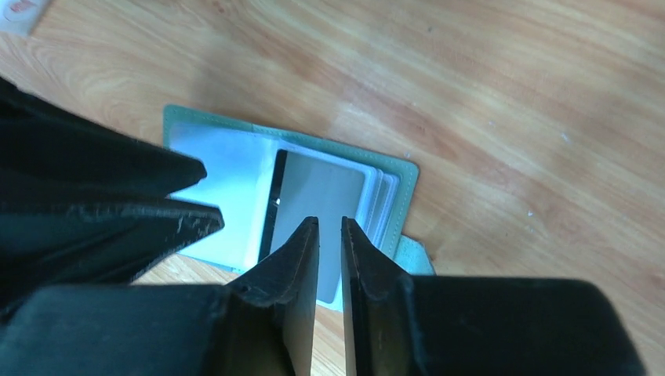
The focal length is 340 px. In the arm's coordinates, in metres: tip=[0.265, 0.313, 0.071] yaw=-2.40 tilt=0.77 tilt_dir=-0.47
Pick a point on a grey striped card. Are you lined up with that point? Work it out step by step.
Grey striped card: pixel (314, 188)
Spot straight below the gripper: (348, 203)
Offset right in the picture: about -0.019 m
Offset up in the picture: about 0.008 m
Picture right, in the arm's axes = (cos(yaw), sin(yaw)) = (cos(-2.40), sin(-2.40)) = (-0.737, -0.675)
Picture up, in the arm's axes = (-sin(yaw), cos(yaw)) = (0.675, -0.737)
Move = offset right * picture right + offset up * picture up = -0.019 * (-0.737, -0.675) + 0.008 * (0.675, -0.737) = (0.019, 0.007) m
Target = tip + move = (0.265, 0.313) + (0.019, 0.007) = (0.284, 0.320) m
Distance to move = sqrt(0.019^2 + 0.007^2) = 0.02025 m
Lined up (within 0.02 m)? 0.02025 >= 0.02, so no
